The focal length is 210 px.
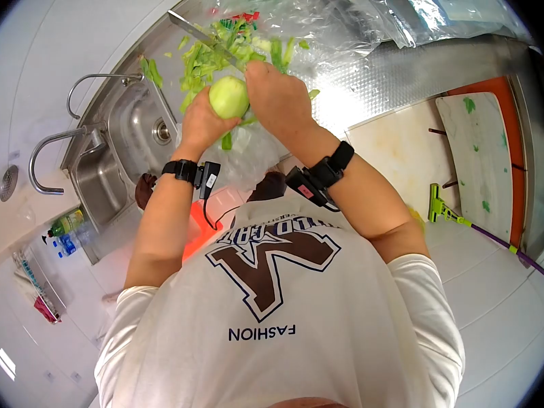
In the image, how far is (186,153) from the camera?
32.8cm

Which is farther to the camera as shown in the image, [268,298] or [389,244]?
[389,244]

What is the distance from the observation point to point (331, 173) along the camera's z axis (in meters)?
0.27

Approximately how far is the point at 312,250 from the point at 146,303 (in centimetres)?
20.8

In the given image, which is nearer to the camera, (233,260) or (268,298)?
(268,298)

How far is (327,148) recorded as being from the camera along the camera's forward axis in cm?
26.1

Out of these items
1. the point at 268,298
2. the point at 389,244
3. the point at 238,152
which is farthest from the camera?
the point at 238,152

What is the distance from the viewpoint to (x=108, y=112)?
0.51 metres

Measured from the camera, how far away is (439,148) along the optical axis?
3.054 ft

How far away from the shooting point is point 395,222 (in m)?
0.25

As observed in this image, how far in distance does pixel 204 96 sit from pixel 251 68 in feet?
0.55

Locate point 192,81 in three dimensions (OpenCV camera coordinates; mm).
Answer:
(-199, -315, 438)

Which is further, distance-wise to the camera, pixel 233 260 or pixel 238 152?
pixel 238 152

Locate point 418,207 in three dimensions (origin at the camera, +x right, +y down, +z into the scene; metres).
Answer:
(0.936, 0.014, 1.086)

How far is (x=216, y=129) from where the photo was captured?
36.8cm

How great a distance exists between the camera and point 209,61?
0.41 meters

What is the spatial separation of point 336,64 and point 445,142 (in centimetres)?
110.2

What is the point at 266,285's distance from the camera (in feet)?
0.65

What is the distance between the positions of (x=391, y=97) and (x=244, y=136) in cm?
124.6

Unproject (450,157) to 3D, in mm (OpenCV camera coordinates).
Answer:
(1132, -306, 926)

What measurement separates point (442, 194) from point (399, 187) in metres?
0.30

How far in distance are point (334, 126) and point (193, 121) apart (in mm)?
938

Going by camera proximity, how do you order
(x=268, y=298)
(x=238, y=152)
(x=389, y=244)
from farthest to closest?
(x=238, y=152)
(x=389, y=244)
(x=268, y=298)
